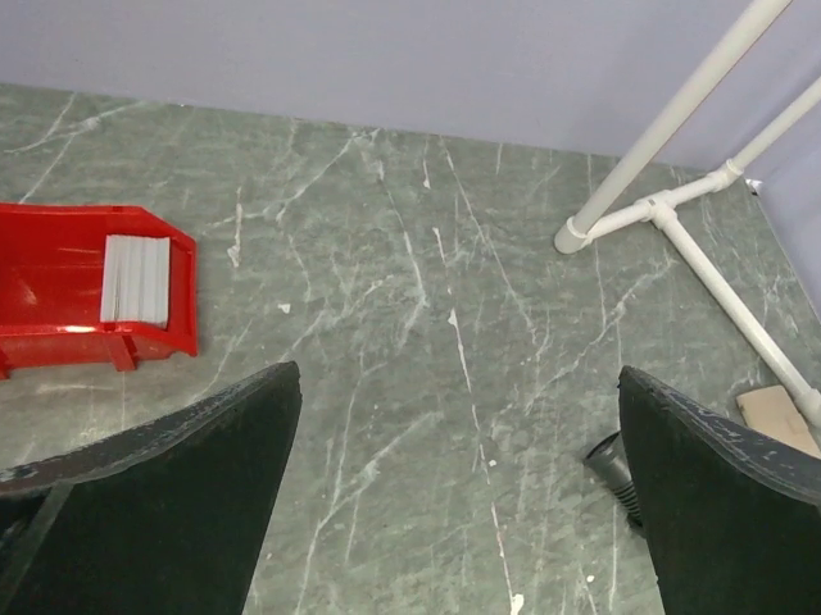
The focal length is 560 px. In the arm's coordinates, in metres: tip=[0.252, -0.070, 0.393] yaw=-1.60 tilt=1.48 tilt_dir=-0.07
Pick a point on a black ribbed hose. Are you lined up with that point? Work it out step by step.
Black ribbed hose: pixel (607, 461)
Where the gripper would land if it went straight down: (309, 571)
Gap right in the picture ≈ 0.264 m
Gap up in the picture ≈ 0.109 m
Picture right, in the arm's axes = (cos(yaw), sin(yaw)) = (cos(-1.60), sin(-1.60)) = (-0.029, -1.000)
Picture up, in the arm's axes = (-sin(yaw), cos(yaw)) = (1.000, -0.029)
Move = gap right × picture right + gap up × picture up = 0.264 × (-0.029, -1.000) + 0.109 × (1.000, -0.029) = (0.101, -0.267) m
Target = tip + move = (0.252, -0.070) + (0.101, -0.267) = (0.353, -0.337) m
Length of the move = √(0.101² + (-0.267)²) = 0.285 m
Lined up (within 0.02 m)? 0.285 ≥ 0.02, so no
